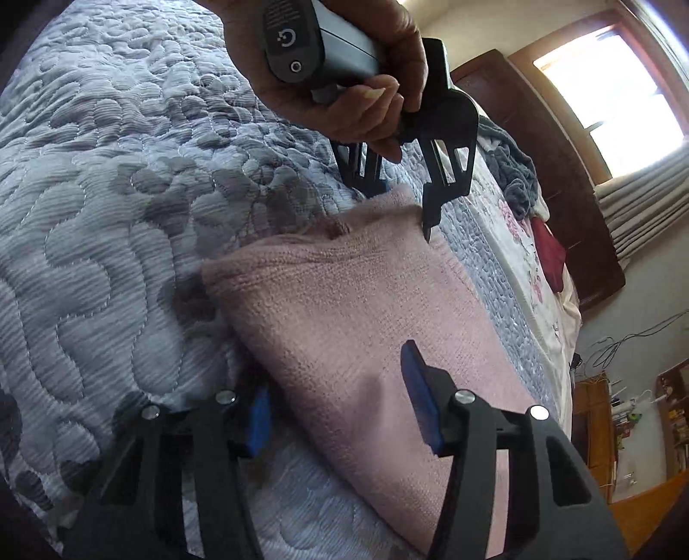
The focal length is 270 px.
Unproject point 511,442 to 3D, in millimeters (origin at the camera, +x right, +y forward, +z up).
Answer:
(53, 60, -51)

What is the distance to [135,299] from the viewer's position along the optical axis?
69 millimetres

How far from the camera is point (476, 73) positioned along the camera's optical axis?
1.144 m

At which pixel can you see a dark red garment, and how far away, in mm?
[547, 254], 944 mm

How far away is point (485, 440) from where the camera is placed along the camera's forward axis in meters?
0.055

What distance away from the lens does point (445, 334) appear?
7.01 inches

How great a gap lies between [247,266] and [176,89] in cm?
14.4

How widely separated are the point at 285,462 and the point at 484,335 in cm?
20.4

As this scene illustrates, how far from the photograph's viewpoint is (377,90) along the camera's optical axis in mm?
92

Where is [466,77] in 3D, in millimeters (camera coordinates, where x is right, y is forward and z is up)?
(786, 1191, 1330)

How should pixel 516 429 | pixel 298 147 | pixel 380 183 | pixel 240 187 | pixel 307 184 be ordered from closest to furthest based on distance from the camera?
pixel 516 429 < pixel 240 187 < pixel 307 184 < pixel 298 147 < pixel 380 183

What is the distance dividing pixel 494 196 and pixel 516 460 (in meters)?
0.829

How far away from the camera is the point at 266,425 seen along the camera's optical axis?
8.1 cm

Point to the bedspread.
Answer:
(107, 215)

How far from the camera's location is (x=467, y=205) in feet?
1.431

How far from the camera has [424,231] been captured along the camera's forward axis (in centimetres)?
23.2

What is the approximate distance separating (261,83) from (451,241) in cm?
32.1

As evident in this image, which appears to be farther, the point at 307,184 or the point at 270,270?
the point at 307,184

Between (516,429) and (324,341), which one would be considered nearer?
(516,429)
